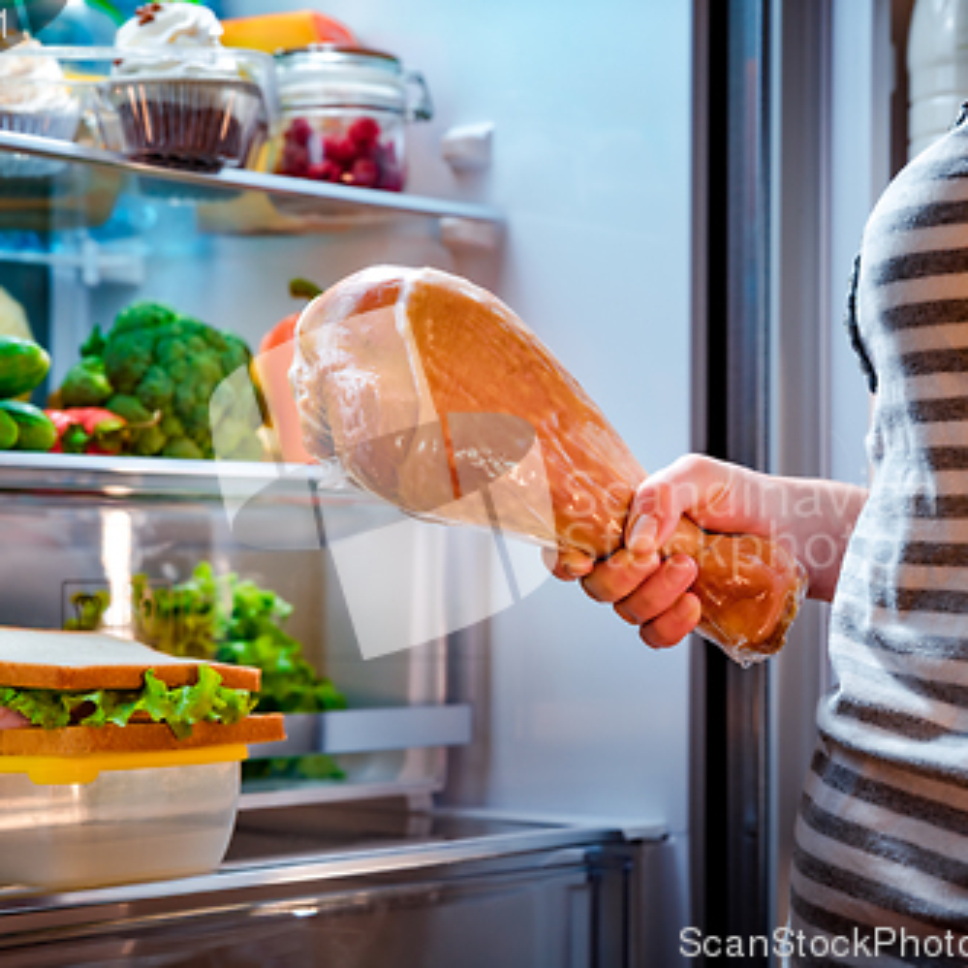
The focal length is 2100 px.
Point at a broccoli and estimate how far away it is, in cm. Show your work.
Location: (170, 382)
Endpoints: (94, 332), (260, 443)
Size in pixels = sqrt((260 - 94)^2 + (443 - 332)^2) = 200 px
Real size ≈ 10.6 cm
Distance = focal length * real size / size in pixels = 2100 * 10.6 / 200 = 111.3 cm
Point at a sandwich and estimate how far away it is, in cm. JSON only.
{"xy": [77, 693], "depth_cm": 92.5}
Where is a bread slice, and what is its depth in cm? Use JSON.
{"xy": [103, 739], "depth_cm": 92.1}
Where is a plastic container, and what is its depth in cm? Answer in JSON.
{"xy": [82, 815], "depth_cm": 91.9}
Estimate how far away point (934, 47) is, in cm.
100.3
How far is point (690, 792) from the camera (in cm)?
108.9
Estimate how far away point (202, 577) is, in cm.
113.7
